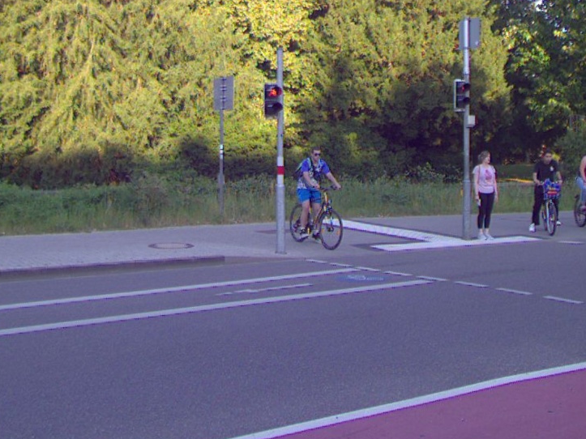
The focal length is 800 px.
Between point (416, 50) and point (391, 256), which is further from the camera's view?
point (416, 50)

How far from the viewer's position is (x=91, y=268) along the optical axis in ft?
37.8

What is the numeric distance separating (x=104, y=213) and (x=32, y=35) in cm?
1988

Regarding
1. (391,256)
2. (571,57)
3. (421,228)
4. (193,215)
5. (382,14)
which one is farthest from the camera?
(571,57)

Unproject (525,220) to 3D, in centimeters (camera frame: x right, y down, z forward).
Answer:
(520, 1, 1837)

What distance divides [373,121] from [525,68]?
1332cm

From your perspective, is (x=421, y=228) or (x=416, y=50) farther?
(x=416, y=50)

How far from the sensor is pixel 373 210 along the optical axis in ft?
68.9

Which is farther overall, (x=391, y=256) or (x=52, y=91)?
(x=52, y=91)

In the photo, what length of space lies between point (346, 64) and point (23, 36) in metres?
15.2

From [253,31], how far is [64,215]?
23.8 m

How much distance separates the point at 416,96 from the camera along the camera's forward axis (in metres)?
37.0

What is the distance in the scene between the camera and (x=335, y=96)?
123ft

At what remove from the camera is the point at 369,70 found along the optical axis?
127 feet

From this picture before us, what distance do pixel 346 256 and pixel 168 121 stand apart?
2225 cm

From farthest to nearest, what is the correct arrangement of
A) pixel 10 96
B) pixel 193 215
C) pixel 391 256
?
pixel 10 96 → pixel 193 215 → pixel 391 256

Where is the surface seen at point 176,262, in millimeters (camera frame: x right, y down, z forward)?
(-1774, 610, 12078)

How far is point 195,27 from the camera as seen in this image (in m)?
34.2

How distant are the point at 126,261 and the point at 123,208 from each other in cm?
588

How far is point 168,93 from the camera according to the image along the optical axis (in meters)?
36.2

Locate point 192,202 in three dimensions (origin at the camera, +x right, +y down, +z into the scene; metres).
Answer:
(-2.35, -0.38, 18.61)

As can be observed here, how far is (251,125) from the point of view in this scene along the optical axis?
34119 mm

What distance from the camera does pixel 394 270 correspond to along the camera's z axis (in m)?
11.0
